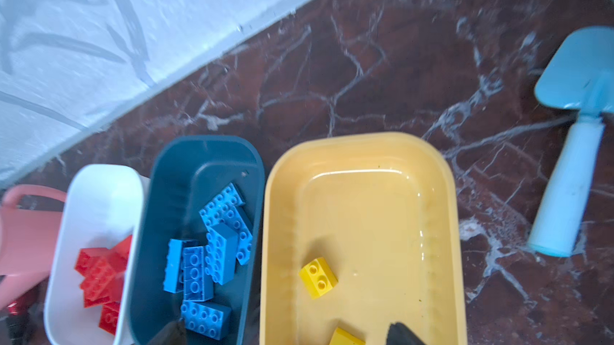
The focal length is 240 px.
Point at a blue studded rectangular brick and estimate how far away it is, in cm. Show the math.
Location: (205, 317)
Edge pixels: (180, 311), (228, 325)
Span in the image = sqrt((228 - 180)**2 + (325 - 311)**2) = 50 px
True span ~ 6.5 cm
Distance from the camera = focal length * true span / span in the image = 240 * 6.5 / 50 = 31.2 cm
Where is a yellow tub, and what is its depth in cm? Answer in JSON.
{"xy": [360, 195], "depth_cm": 27.4}
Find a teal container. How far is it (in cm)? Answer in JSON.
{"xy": [198, 164], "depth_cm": 35.4}
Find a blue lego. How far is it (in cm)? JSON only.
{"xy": [222, 238], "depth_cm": 28.1}
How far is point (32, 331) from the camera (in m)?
0.469
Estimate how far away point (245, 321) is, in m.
0.238
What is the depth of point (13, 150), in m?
0.544
